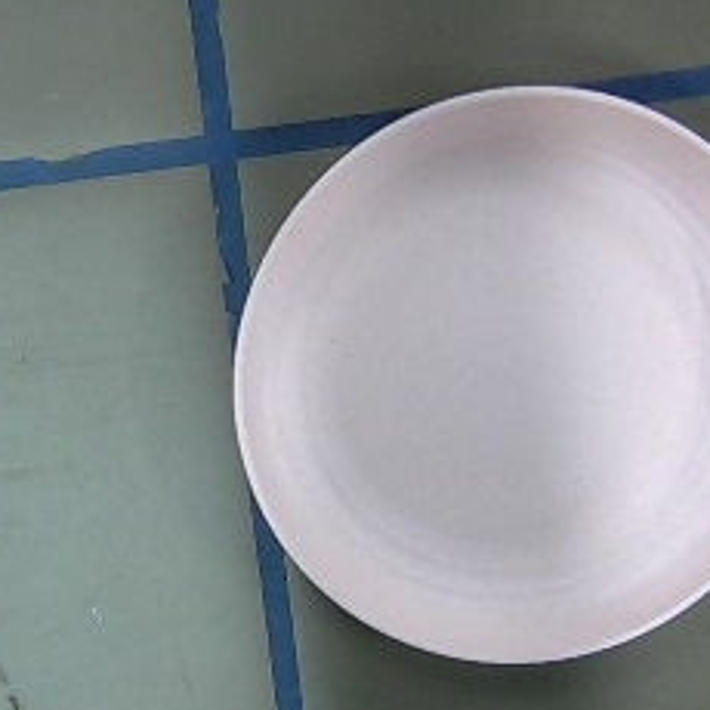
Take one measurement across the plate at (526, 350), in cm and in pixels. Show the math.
Physical size ≈ 19.9 cm
Edge pixels: (526, 87), (526, 662)
Apparent size = 662 − 87 = 575 px
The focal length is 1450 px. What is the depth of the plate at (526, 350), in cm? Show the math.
Distance = focal length × physical size ÷ apparent size = 1450 × 19.9 ÷ 575 = 50.2 cm
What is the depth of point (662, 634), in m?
0.54
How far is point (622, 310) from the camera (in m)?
0.51
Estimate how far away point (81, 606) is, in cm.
53.3
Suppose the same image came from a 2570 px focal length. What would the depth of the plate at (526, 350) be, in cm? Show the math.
Distance = focal length × physical size ÷ apparent size = 2570 × 19.9 ÷ 575 = 88.9 cm
